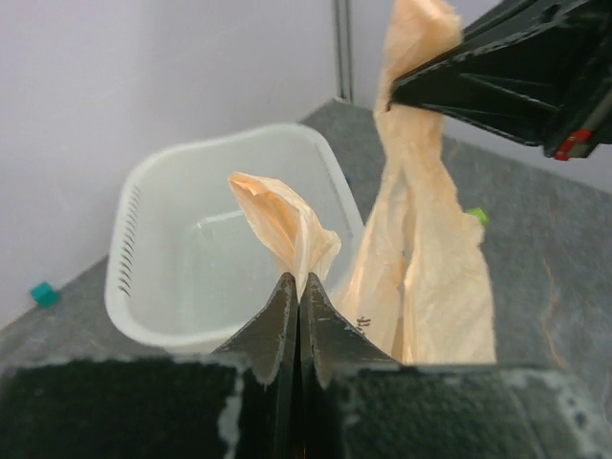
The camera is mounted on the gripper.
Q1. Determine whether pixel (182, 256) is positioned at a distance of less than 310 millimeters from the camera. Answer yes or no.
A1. No.

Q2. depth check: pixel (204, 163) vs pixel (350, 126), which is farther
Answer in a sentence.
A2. I'd go with pixel (350, 126).

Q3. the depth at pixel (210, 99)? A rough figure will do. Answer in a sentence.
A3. I'd say 719 millimeters.

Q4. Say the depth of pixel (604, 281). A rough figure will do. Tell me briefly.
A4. Somewhere near 544 millimeters.

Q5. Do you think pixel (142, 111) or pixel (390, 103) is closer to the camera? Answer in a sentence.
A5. Pixel (390, 103) is closest.

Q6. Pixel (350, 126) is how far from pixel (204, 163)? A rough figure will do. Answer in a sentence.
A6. It comes to 350 millimeters.

